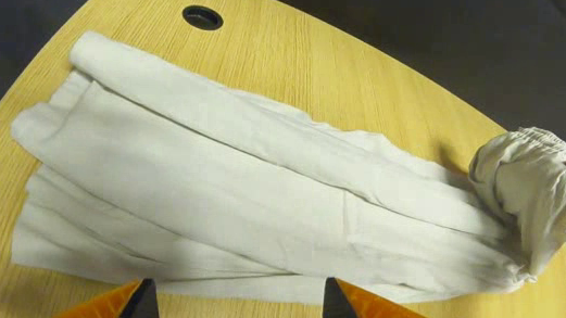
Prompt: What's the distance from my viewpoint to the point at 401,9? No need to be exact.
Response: Around 21 in

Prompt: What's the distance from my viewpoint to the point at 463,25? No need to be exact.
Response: Around 21 in

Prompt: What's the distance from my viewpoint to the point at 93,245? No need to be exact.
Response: Around 10 in

